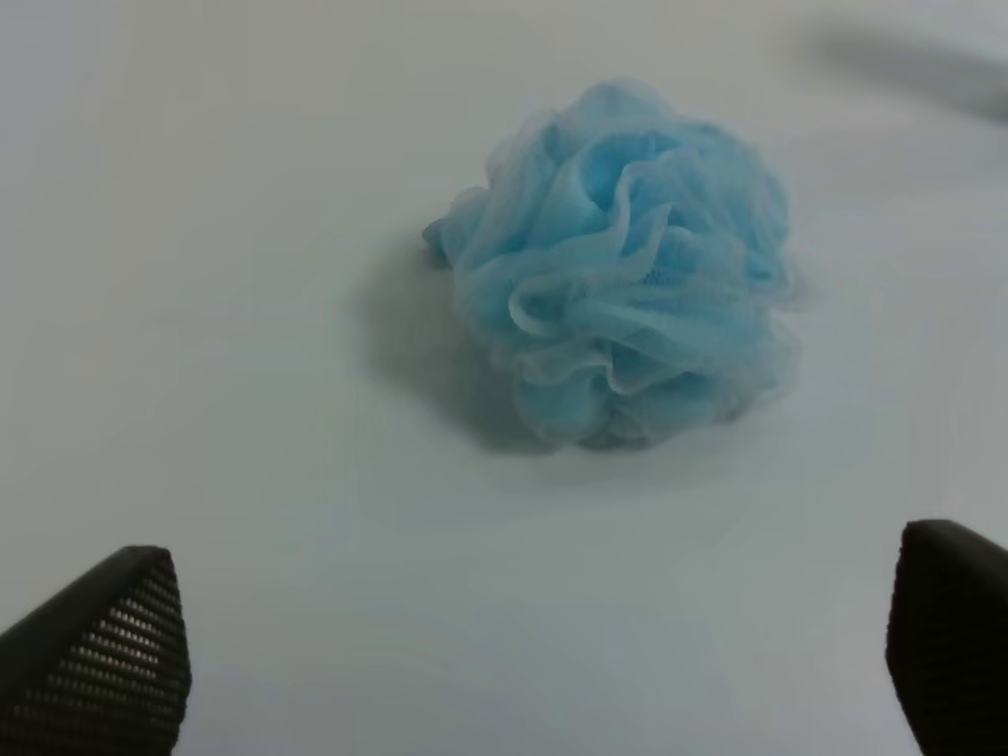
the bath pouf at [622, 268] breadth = 5 inches
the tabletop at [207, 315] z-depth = 18 inches
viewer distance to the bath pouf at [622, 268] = 13 inches
